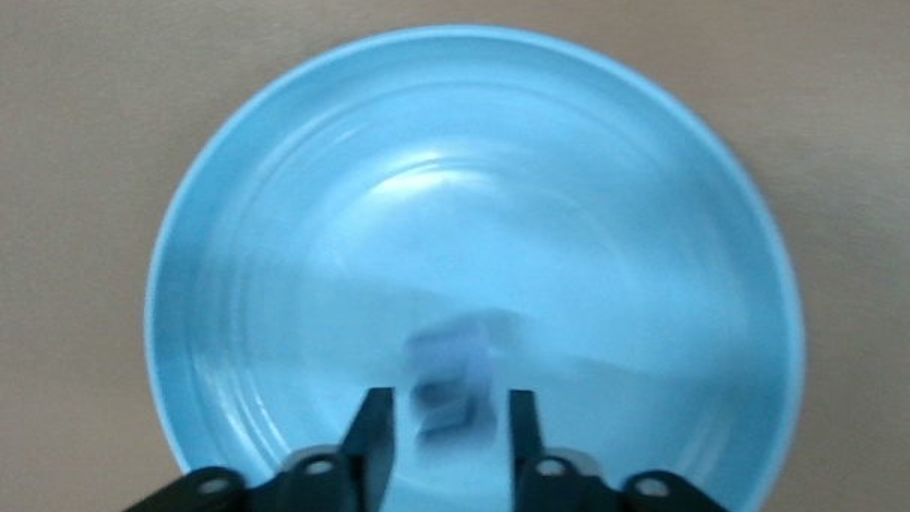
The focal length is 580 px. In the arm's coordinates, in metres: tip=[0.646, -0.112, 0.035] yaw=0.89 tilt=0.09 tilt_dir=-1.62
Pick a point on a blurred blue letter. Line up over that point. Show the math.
Blurred blue letter: at (452, 383)
Where the gripper would land: (462, 393)
Gap right in the image ≈ -0.004 m
Gap up in the image ≈ 0.003 m
Image right, in the arm's axes = (cos(yaw), sin(yaw)) = (cos(0.89), sin(0.89)) = (0.629, 0.777)
Image up, in the arm's axes = (-sin(yaw), cos(yaw)) = (-0.777, 0.629)
Move = gap right * image right + gap up * image up = -0.004 * (0.629, 0.777) + 0.003 * (-0.777, 0.629) = (-0.005, -0.001) m
Goal = tip + move = (0.646, -0.112) + (-0.005, -0.001) = (0.641, -0.113) m
Distance to move = sqrt((-0.005)^2 + (-0.001)^2) = 0.005 m
Lined up to begin with (within 0.02 m)? 0.005 < 0.02, so yes
